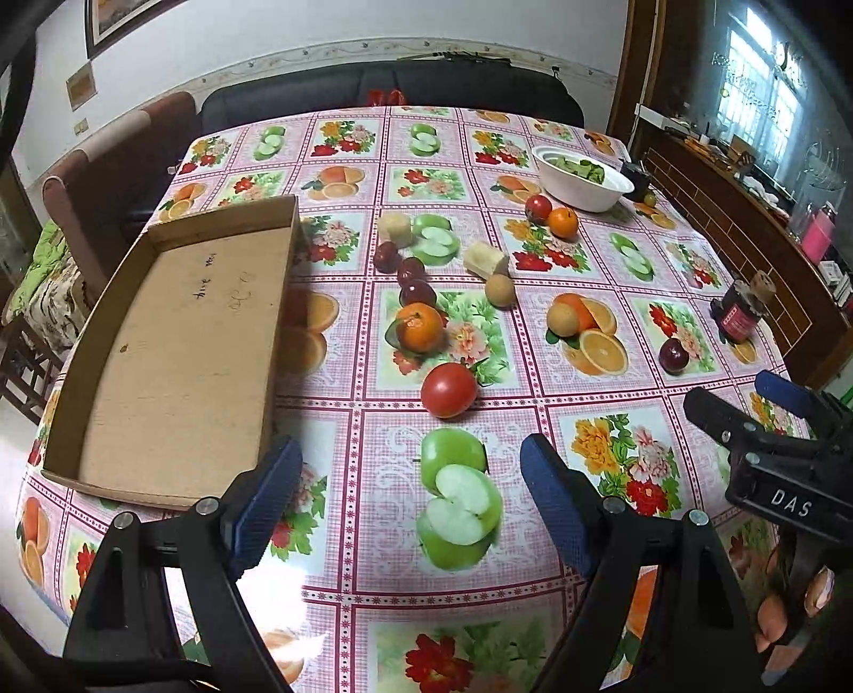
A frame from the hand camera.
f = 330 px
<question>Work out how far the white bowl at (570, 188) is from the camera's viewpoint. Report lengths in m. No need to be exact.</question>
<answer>0.34m</answer>
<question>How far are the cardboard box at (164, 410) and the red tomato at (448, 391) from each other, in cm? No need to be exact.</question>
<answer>21cm</answer>
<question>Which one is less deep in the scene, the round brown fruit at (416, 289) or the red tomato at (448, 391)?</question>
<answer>the red tomato</answer>
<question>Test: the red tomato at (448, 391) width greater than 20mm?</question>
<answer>yes</answer>
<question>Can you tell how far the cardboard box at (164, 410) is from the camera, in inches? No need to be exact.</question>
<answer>8in</answer>
